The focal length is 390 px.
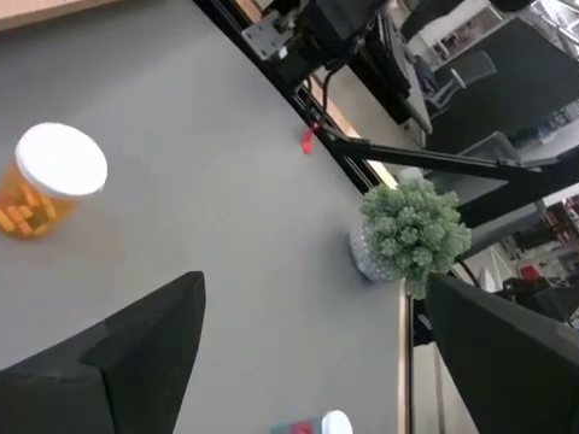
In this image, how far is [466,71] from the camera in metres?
3.82

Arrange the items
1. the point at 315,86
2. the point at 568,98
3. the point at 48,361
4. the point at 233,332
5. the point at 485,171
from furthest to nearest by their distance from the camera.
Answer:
the point at 568,98, the point at 315,86, the point at 485,171, the point at 233,332, the point at 48,361

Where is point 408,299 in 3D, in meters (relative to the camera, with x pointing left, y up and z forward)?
(-0.183, -0.128, 0.604)

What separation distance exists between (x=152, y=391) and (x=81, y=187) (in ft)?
0.53

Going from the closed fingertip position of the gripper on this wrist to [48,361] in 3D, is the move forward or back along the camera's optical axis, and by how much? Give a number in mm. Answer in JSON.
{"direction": "back", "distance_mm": 51}

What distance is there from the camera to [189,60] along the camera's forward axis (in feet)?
1.48

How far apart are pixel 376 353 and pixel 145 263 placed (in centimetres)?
30.7

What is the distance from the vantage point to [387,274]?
0.49 metres

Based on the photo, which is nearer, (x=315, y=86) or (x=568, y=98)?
(x=315, y=86)

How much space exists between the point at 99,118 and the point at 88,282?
0.469ft

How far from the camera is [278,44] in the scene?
1.998 ft

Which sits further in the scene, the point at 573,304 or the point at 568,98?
the point at 568,98

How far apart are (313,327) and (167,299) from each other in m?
0.33

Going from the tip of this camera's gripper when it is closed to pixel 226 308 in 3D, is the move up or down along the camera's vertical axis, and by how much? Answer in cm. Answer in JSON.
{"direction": "down", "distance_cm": 5.7}

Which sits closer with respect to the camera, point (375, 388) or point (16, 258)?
point (16, 258)

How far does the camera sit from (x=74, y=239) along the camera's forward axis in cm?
25.5

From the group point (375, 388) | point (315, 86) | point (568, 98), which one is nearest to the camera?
point (375, 388)

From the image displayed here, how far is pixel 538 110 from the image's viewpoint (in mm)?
3370

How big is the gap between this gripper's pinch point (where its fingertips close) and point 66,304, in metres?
0.19

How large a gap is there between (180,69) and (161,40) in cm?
3.8

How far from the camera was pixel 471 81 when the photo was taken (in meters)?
3.79

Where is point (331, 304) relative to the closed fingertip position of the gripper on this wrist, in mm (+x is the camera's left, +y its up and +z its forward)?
(-39, -79, 334)

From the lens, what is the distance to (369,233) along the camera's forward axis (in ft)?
1.60

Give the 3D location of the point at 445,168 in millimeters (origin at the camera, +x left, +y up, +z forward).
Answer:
(-240, 75, 606)

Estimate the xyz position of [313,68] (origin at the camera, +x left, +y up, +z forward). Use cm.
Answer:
(-3.4, 21.6, 56.9)

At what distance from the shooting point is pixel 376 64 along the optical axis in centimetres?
91.8

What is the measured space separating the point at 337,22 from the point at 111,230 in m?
0.39
